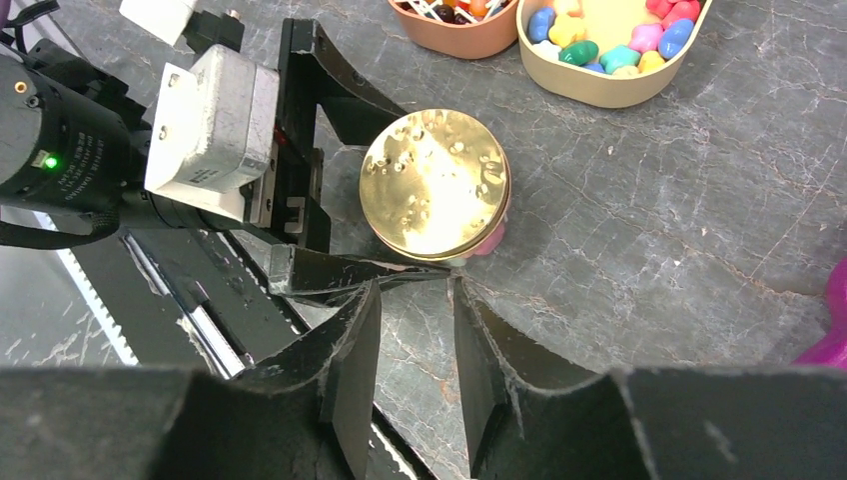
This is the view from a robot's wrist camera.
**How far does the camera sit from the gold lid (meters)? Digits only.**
0.229

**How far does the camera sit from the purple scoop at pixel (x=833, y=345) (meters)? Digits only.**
0.197

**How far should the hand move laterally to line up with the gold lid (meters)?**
0.008 to the right

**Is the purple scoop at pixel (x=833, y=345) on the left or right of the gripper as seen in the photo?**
right

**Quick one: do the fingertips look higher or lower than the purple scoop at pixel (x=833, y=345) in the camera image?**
higher

